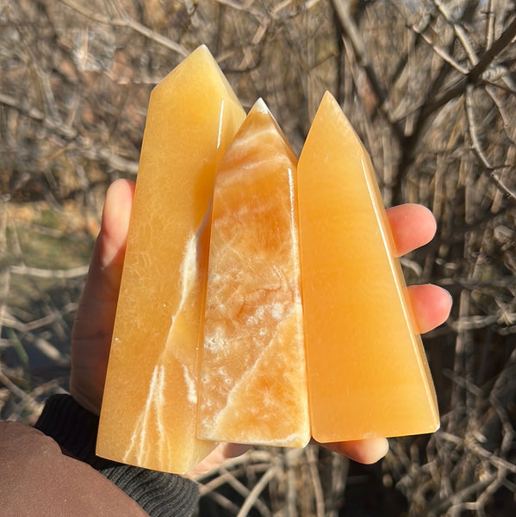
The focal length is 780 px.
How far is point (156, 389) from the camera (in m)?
0.289
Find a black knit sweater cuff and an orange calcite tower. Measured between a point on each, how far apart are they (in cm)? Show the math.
Black knit sweater cuff: at (122, 476), depth ≈ 31.3 cm
Orange calcite tower: at (166, 274), depth ≈ 29.5 cm
Gap across the image ≈ 8.4 cm
Depth gap = 31.3 − 29.5 = 1.8 cm
Total distance = √(gap across the image² + depth gap²) = √(8.4² + 1.8²) = 8.6 cm
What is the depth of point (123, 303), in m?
0.297
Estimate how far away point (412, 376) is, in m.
0.274
